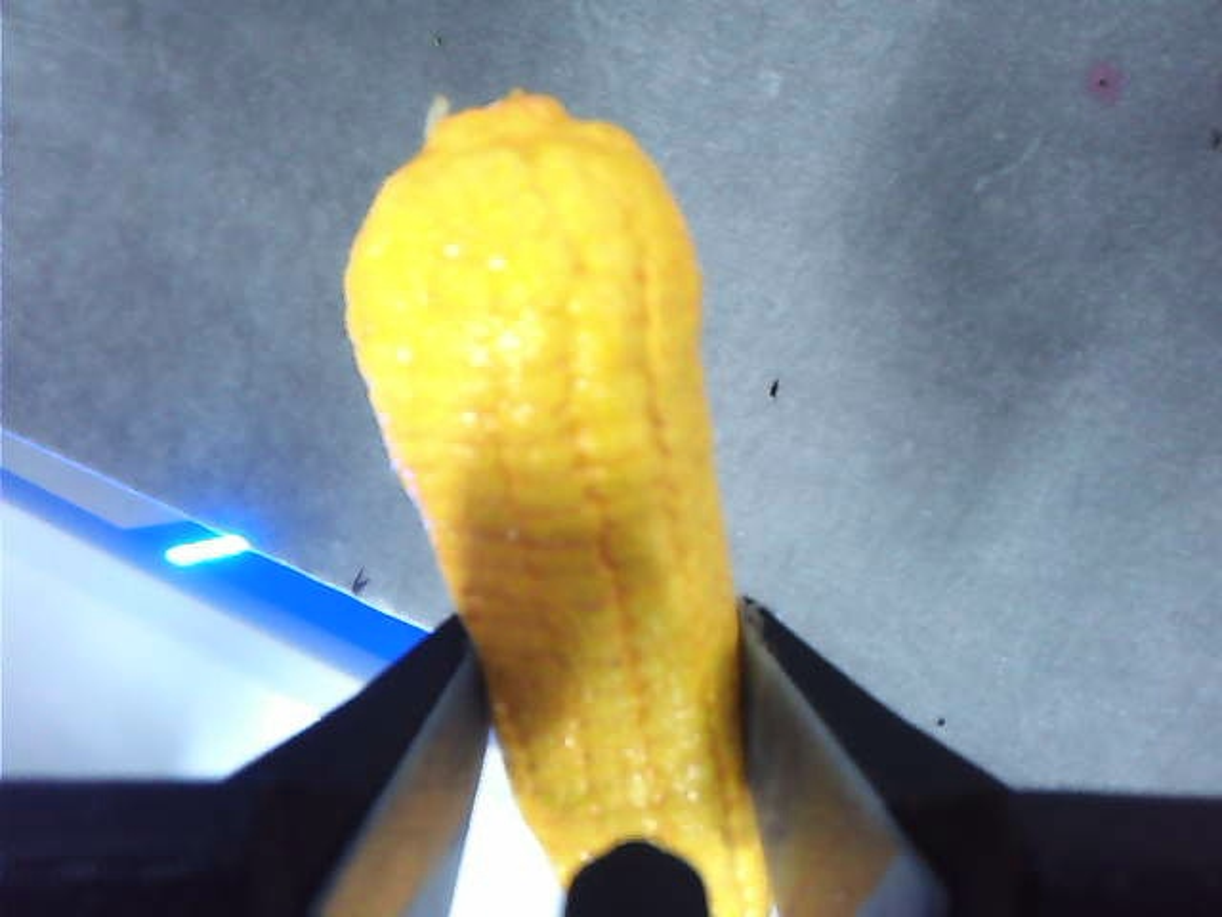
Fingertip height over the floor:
16.5 cm
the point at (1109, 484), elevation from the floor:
0.0 cm
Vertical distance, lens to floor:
29.3 cm
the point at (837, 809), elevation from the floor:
19.1 cm
